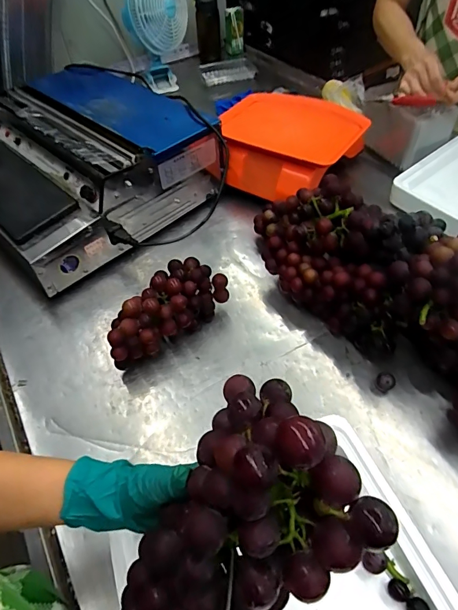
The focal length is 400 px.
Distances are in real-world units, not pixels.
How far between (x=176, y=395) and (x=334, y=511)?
39.7cm

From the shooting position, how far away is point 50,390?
61.8 centimetres

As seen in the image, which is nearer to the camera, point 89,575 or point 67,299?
point 89,575

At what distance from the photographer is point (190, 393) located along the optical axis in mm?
584

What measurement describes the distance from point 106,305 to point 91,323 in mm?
51

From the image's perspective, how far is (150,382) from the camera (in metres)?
0.615

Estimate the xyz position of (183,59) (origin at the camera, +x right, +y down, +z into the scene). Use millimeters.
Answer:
(-180, -963, 1555)

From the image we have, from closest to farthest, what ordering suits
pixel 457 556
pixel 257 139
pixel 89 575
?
pixel 457 556 < pixel 89 575 < pixel 257 139

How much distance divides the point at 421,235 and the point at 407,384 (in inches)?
8.59

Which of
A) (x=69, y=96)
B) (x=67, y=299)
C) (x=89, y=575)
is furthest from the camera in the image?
(x=69, y=96)

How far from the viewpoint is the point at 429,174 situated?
2.942 feet

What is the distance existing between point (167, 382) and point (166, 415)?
0.056m

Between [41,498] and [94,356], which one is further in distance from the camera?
[94,356]

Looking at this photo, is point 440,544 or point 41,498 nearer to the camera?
point 41,498

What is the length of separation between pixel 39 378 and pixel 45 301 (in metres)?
0.180

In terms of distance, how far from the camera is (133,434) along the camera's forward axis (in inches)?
21.94

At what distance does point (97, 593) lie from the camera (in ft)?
1.838

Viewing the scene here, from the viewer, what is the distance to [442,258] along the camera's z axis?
49.7 cm

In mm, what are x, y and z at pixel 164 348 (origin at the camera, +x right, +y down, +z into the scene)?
(-106, 71, 655)

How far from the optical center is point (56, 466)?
346mm

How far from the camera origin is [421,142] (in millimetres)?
881

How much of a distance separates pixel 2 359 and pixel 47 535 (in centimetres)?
30.5

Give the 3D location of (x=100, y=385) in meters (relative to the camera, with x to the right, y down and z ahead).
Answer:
(-0.200, 0.124, 0.616)
